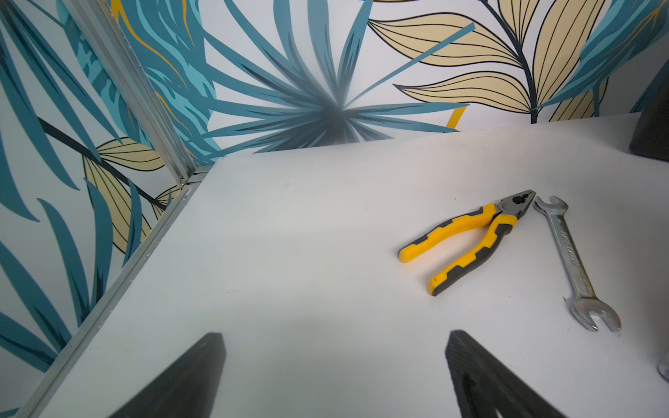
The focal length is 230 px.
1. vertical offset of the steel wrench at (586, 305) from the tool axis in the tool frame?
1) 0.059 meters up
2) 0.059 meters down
2
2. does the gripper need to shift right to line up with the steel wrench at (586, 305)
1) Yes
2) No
1
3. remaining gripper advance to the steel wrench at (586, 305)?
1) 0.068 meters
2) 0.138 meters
1
